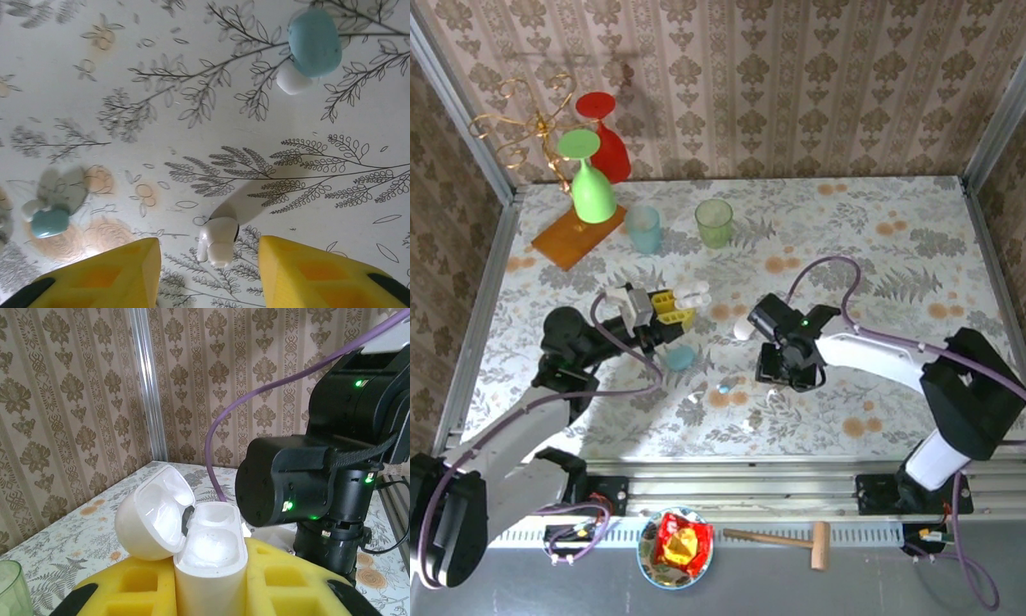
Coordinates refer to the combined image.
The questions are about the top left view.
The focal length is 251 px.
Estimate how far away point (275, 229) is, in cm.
12.1
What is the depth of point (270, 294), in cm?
7.9
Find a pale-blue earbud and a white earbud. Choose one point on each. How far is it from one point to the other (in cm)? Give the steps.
Pale-blue earbud: at (50, 221), depth ~ 13.6 cm
White earbud: at (218, 240), depth ~ 11.4 cm
Difference across the image ~ 9.1 cm
Depth difference = 13.6 - 11.4 = 2.2 cm
Straight-line distance = sqrt(difference across the image**2 + depth difference**2) = sqrt(9.1**2 + 2.2**2) = 9.4 cm
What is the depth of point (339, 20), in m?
0.09
